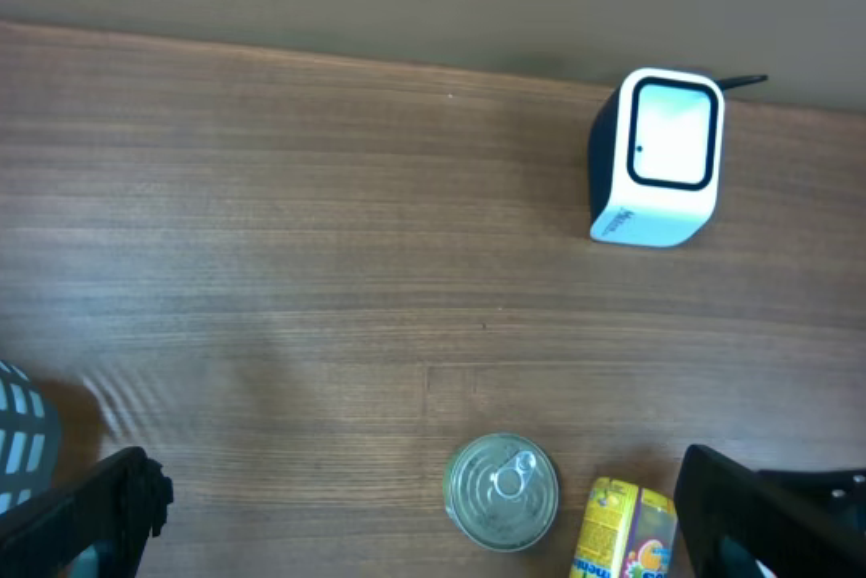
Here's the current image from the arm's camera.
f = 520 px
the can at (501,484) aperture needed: 8 cm
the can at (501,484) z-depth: 35 cm
